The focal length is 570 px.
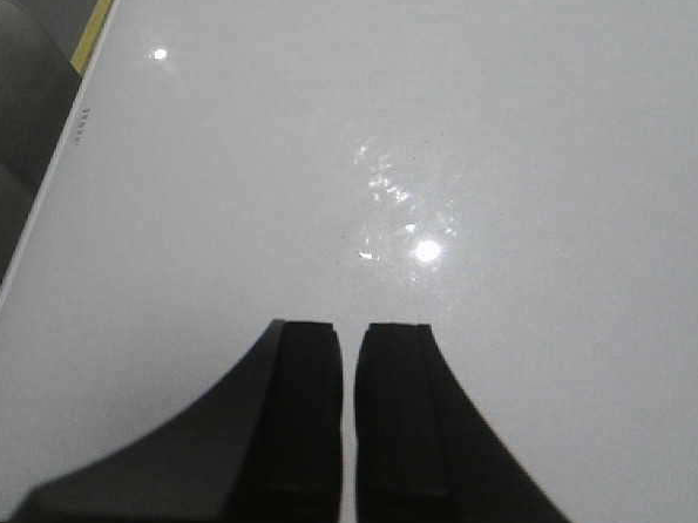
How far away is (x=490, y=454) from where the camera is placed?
3.13 inches

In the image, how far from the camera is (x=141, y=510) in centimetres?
6.1

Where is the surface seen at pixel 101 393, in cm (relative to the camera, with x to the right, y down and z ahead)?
(-15.9, 8.5, 37.8)

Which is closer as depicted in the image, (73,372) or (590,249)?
(590,249)

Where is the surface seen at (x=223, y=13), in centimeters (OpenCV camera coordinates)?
(-12.5, -24.7, 56.5)

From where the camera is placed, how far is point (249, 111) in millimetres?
486

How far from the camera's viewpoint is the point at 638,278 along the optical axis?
1.124ft

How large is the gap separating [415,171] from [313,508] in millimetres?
358

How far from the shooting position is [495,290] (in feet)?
1.172

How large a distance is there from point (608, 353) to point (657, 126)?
0.172 meters

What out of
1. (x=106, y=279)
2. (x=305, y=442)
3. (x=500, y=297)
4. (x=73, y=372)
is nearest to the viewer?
(x=305, y=442)

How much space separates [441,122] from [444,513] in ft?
1.288

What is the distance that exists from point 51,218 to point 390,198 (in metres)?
0.276

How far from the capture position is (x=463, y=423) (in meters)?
0.086

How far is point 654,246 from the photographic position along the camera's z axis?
1.149 feet

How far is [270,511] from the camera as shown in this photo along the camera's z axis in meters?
0.076

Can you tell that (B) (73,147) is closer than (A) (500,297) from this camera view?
No

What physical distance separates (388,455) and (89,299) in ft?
1.278

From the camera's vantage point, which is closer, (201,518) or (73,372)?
(201,518)

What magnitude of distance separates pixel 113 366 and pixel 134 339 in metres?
0.021

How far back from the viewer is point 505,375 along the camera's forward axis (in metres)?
0.330

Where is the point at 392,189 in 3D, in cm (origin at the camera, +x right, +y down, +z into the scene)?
(3.1, -5.2, 41.3)

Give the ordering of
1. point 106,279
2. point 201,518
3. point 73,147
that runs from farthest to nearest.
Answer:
point 73,147 > point 106,279 > point 201,518
